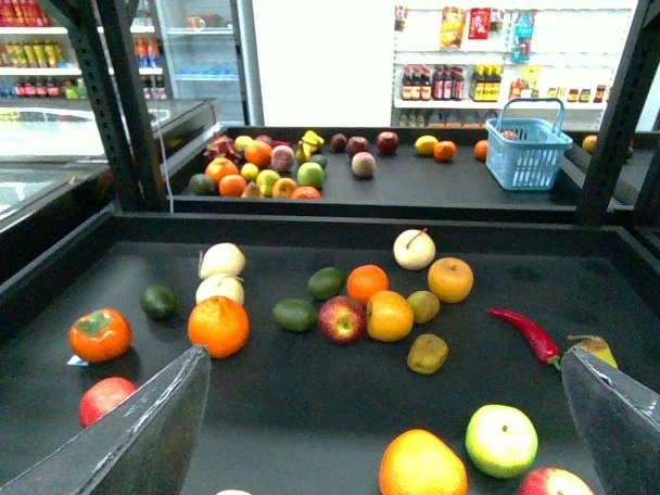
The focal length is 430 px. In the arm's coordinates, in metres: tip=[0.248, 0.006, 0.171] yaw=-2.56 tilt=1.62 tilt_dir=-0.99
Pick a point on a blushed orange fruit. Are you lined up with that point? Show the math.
Blushed orange fruit: pixel (421, 476)
Where the gripper would land if lowered vertically: below the picture
Gap right in the picture ≈ 0.059 m
Gap up in the picture ≈ 0.227 m
Picture right, in the arm's axes = (cos(yaw), sin(yaw)) = (cos(-2.56), sin(-2.56)) = (-0.836, -0.549)
Picture up, in the arm's axes = (-sin(yaw), cos(yaw)) = (0.549, -0.836)
Move = gap right * picture right + gap up * picture up = 0.059 * (-0.836, -0.549) + 0.227 * (0.549, -0.836) = (0.075, -0.222) m
Target = tip + move = (0.248, 0.006) + (0.075, -0.222) = (0.323, -0.216) m
Distance to move = sqrt(0.075^2 + (-0.222)^2) = 0.234 m
Lined up (within 0.02 m)? 0.234 >= 0.02, so no
